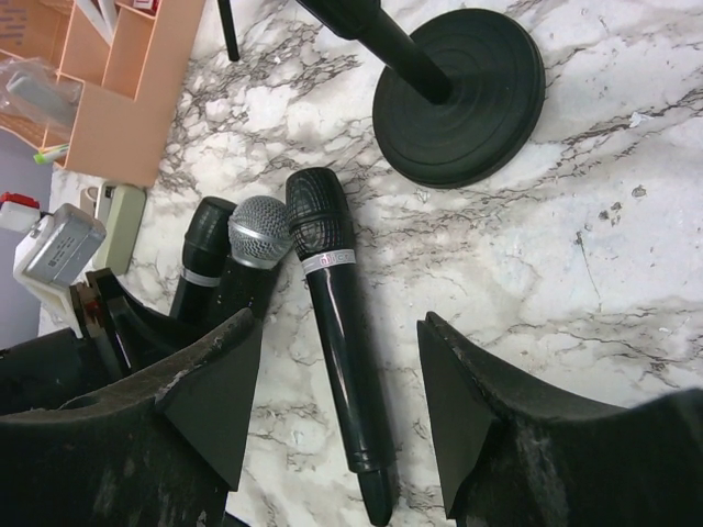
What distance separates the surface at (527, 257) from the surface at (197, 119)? approximately 351 millimetres
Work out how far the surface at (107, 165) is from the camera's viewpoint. approximately 428 millimetres
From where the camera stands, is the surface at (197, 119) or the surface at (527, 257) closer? the surface at (527, 257)
